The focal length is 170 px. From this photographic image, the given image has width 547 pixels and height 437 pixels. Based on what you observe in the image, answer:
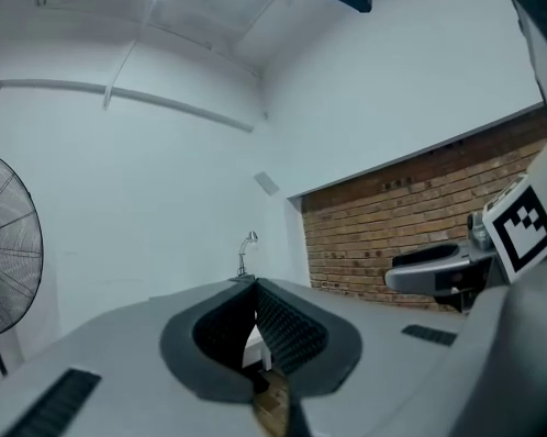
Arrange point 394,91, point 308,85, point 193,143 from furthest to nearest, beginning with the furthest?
point 308,85 > point 193,143 > point 394,91

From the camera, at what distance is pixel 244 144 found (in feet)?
4.41

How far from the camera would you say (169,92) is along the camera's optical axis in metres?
0.86

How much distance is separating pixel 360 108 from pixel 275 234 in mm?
1105

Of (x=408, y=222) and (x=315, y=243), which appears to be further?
(x=315, y=243)

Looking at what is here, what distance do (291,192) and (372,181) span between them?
0.59 m

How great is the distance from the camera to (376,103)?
0.81 meters

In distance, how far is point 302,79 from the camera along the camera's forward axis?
3.877 ft

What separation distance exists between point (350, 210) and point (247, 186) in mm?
792

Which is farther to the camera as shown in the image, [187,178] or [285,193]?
[285,193]

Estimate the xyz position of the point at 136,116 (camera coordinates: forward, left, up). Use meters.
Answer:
(0.758, 0.897, 0.663)

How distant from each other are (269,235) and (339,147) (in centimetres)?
84.8

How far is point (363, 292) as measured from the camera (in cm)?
101.1

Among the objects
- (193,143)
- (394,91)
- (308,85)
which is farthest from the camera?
(308,85)

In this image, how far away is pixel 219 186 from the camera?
3.702 feet

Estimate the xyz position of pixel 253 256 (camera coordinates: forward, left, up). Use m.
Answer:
(1.232, 0.149, -0.287)

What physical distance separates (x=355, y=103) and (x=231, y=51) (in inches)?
59.28

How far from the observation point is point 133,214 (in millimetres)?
737

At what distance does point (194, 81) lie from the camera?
3.308 ft

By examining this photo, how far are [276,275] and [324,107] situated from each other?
1.35 meters

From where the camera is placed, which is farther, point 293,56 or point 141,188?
point 293,56

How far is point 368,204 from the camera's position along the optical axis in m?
1.01

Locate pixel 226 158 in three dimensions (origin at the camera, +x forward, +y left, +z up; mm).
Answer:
(1204, 361, 467)
